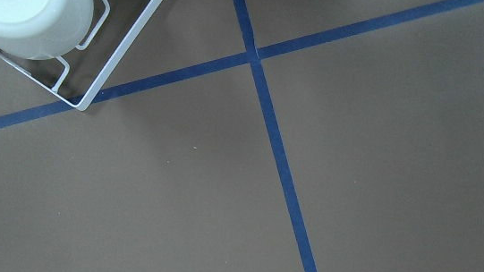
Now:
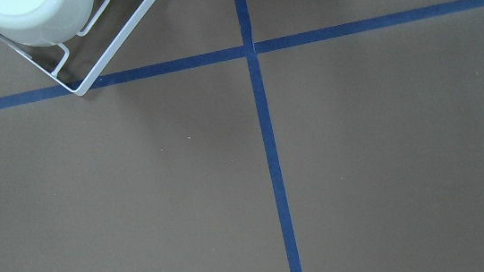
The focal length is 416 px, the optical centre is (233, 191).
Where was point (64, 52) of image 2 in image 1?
[64, 66]
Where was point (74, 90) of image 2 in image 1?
[76, 105]
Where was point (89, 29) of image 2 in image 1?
[89, 43]
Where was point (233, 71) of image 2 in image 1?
[237, 78]
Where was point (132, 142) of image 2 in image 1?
[137, 155]
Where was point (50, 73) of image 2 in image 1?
[50, 89]
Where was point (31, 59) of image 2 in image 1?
[31, 75]
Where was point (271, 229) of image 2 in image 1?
[284, 238]
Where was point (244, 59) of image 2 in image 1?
[248, 65]
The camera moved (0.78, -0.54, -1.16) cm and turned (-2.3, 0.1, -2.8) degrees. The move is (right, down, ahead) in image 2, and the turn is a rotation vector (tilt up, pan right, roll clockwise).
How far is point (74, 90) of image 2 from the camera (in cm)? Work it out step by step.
Same point in image 1: (76, 105)
Lens distortion: small
Corrected for the turn = (76, 105) rotated by (2.3, -0.1, 2.8) degrees = (79, 80)
Parallax in y = 80 - 90 = -10 px
Pixels from centre = 80 - 191 = -111 px
Depth = (focal length * move down - pixels from centre * move ahead) / parallax = (416 * (-0.54) - (-111) * (-1.16)) / (-10) = (-224.64 - 128.76) / (-10) = -353.4 / (-10) = 35.3 cm
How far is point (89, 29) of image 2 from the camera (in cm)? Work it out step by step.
Same point in image 1: (89, 43)
Lens distortion: small
Corrected for the turn = (89, 43) rotated by (2.3, -0.1, 2.8) degrees = (94, 17)
Parallax in y = 17 - 29 = -12 px
Pixels from centre = 17 - 191 = -174 px
Depth = (focal length * move down - pixels from centre * move ahead) / parallax = (416 * (-0.54) - (-174) * (-1.16)) / (-12) = (-224.64 - 201.84) / (-12) = -426.48 / (-12) = 35.5 cm
